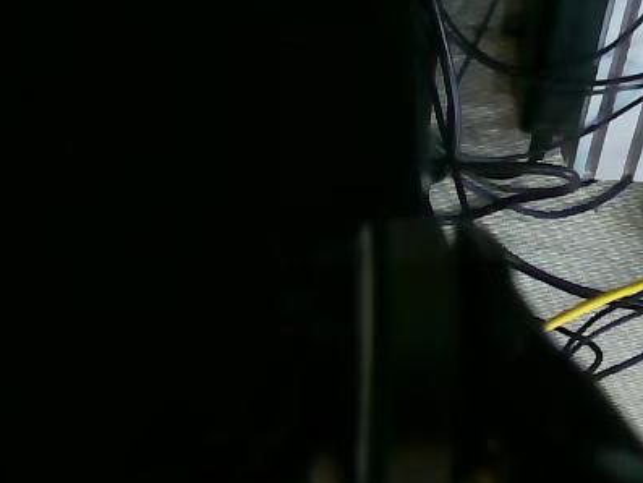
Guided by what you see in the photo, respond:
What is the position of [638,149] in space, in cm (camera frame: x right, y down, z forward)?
(25.0, -7.1, 68.1)

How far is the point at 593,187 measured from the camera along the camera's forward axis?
706 mm

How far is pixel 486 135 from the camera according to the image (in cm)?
68.6

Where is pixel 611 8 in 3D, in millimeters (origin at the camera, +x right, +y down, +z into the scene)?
(200, -158, 607)

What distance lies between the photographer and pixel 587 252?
0.746 meters

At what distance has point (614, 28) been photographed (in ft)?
2.021

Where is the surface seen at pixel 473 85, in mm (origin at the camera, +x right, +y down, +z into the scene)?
(115, -115, 663)

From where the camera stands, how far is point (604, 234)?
73.3cm

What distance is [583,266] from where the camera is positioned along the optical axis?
0.755 meters

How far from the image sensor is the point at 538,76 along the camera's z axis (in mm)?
640

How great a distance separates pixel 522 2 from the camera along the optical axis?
626 millimetres

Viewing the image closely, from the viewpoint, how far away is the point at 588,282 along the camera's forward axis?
2.507 feet

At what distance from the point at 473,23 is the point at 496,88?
0.174ft
